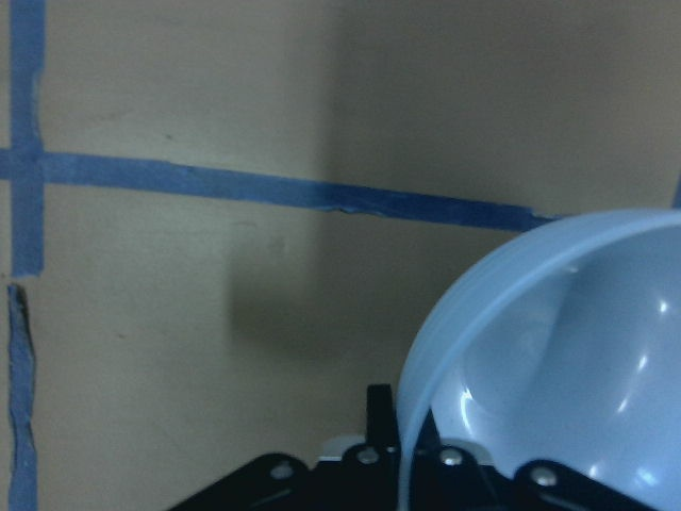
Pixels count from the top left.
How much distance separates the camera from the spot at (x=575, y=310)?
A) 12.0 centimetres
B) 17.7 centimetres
B
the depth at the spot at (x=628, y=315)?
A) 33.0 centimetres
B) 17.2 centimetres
B
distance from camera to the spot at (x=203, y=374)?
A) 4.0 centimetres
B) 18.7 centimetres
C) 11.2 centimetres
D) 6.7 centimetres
B
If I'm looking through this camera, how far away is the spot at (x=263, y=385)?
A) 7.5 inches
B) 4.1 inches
A
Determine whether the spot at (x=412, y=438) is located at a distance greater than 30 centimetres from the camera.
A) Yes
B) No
B
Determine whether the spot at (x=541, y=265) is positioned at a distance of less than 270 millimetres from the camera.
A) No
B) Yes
B
